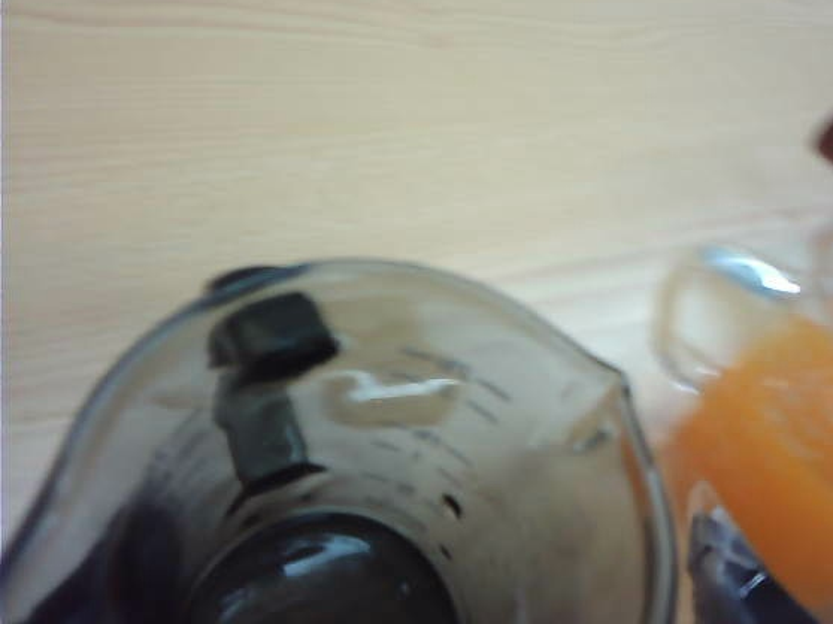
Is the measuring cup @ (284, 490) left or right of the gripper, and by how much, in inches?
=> left: 1.1
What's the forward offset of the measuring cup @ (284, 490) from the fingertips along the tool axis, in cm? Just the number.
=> 2.3
